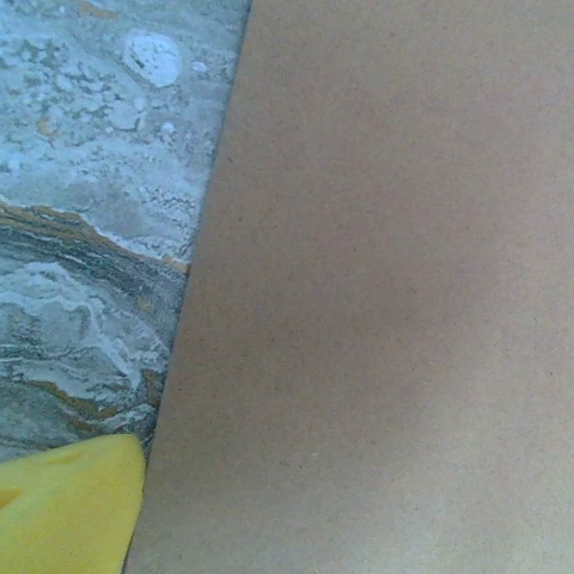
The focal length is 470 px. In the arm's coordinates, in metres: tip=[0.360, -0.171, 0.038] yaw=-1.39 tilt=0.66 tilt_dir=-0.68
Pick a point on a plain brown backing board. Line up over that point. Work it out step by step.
Plain brown backing board: at (462, 266)
Spot straight below the gripper: (316, 432)
Gap right in the picture ≈ 0.043 m
Gap up in the picture ≈ 0.040 m
Picture right, in the arm's axes = (cos(yaw), sin(yaw)) = (cos(-1.39), sin(-1.39)) = (0.180, -0.984)
Picture up, in the arm's axes = (-sin(yaw), cos(yaw)) = (0.984, 0.180)
Move = gap right * picture right + gap up * picture up = 0.043 * (0.180, -0.984) + 0.040 * (0.984, 0.180) = (0.047, -0.035) m
Goal = tip + move = (0.360, -0.171) + (0.047, -0.035) = (0.407, -0.206) m
Length of the move = sqrt(0.047^2 + (-0.035)^2) = 0.059 m
Lined up before moving (within 0.02 m)? 0.059 >= 0.02, so no
